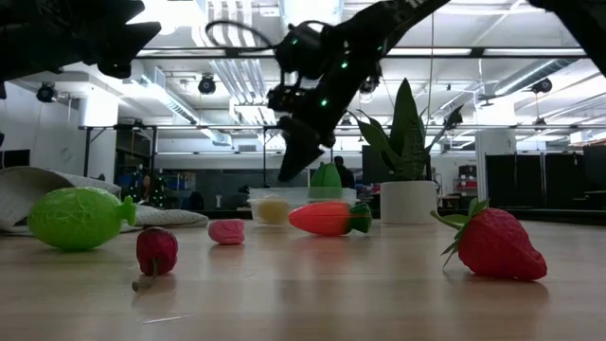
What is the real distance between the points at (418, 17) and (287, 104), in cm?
22.9
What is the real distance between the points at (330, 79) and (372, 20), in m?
0.09
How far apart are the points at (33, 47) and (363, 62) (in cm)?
40.1
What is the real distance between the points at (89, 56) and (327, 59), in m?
0.32
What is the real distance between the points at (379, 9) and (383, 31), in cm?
3.3
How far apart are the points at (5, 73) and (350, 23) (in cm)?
43.1
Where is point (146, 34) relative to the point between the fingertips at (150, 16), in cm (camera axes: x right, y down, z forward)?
-1.6, 1.3, 2.3
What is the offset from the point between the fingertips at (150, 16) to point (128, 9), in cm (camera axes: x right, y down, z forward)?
-0.9, 0.8, -3.2
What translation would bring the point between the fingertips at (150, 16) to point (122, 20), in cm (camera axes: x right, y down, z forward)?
-1.5, 2.1, -3.3
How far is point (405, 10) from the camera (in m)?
0.43
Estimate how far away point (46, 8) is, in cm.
31.2
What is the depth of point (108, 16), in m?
0.35
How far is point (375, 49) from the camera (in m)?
0.45
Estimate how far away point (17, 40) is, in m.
0.35
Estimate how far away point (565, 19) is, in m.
0.42
